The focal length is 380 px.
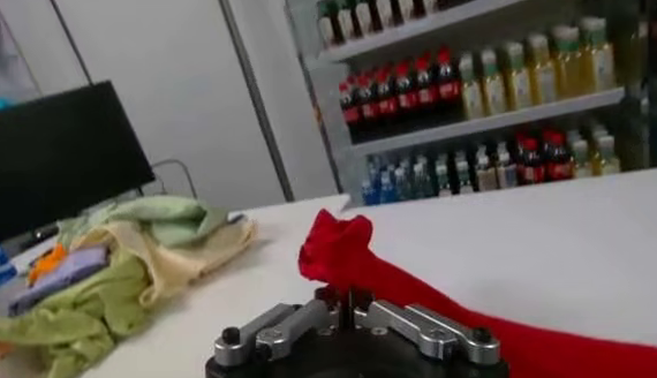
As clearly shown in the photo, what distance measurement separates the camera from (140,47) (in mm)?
2161

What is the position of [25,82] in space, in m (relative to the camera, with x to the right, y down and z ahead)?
(-2.004, -0.704, 2.474)

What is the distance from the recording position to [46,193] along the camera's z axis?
102.8cm

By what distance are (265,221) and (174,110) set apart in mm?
1773

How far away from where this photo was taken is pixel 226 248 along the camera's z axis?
59.5 centimetres

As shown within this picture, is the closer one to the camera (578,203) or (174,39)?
(578,203)

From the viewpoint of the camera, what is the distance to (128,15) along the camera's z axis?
6.924 ft

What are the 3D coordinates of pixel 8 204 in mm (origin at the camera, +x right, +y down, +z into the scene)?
(-867, 42, 1002)

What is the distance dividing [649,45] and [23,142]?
1.654 meters

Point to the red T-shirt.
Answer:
[349, 255]

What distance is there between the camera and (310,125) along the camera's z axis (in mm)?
2019

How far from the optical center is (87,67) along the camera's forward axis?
2329 millimetres

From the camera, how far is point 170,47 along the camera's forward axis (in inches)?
82.84

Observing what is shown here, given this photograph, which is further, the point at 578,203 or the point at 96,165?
the point at 96,165

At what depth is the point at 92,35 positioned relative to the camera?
223.2 centimetres

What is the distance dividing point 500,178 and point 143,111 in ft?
6.733

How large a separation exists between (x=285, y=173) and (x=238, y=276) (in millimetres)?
1584

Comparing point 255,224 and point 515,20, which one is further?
point 515,20
